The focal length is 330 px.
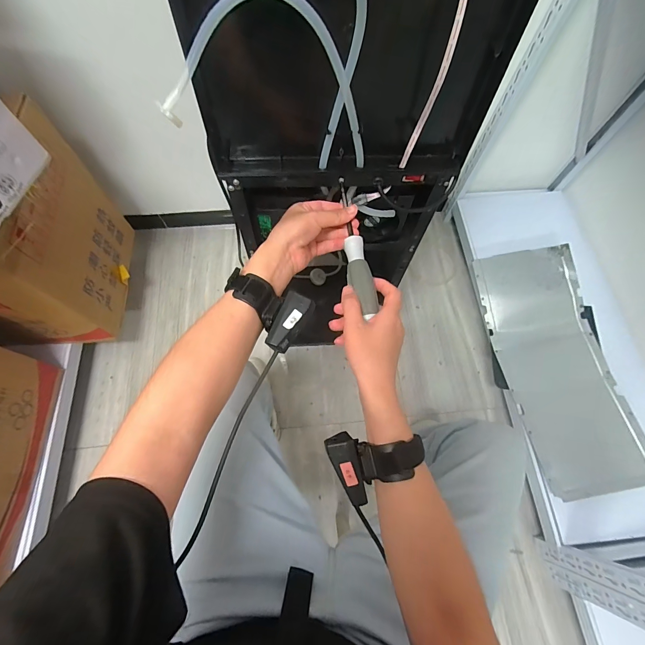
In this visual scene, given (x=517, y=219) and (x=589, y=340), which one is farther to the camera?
(x=517, y=219)

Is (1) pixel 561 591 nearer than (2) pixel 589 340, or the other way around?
(1) pixel 561 591

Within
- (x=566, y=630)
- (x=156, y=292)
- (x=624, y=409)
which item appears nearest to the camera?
(x=566, y=630)

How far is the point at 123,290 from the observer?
101.5 centimetres

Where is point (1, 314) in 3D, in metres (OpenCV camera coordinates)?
(-0.723, -0.018, 0.754)

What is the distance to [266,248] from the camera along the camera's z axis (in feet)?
1.294

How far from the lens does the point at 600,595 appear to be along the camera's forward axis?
72.5cm

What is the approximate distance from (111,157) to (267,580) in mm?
1178

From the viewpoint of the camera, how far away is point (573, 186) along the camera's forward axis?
126.1 centimetres

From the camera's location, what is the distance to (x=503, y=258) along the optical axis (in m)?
1.072

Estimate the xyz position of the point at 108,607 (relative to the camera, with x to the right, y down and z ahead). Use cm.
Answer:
(-13.0, 17.3, 20.4)

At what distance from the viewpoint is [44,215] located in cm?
72.1

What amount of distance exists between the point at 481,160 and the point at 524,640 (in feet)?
4.496

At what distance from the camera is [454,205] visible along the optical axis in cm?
130.0

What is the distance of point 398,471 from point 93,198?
1.016 m

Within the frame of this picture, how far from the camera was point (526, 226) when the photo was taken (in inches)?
48.36

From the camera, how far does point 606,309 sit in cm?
114.5

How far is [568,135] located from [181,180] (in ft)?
4.337

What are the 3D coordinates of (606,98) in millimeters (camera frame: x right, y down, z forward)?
(903, -711, 1063)

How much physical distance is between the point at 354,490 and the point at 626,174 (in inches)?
54.17

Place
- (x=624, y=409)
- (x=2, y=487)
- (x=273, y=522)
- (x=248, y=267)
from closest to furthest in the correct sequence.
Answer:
1. (x=248, y=267)
2. (x=273, y=522)
3. (x=2, y=487)
4. (x=624, y=409)

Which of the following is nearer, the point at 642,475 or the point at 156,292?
the point at 642,475

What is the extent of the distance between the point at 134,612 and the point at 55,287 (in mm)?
763
